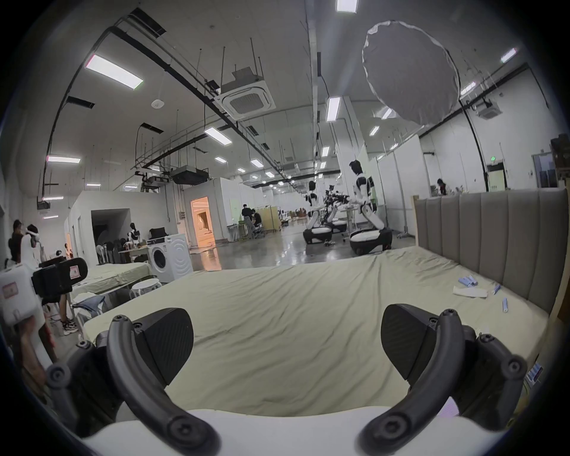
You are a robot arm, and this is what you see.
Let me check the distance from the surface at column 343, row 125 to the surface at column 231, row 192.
Measured point to point, the surface at column 343, row 125 and the surface at column 231, row 192 are 5.92m apart.
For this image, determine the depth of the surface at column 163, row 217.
The camera sees the surface at column 163, row 217 at a depth of 6.87m.
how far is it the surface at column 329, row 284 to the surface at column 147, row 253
As the crow flies, the surface at column 329, row 284 to the surface at column 147, row 253 is 3.39m.
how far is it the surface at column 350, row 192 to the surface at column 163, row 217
From the surface at column 350, row 192 to the surface at column 163, row 217 it is 8.44m.
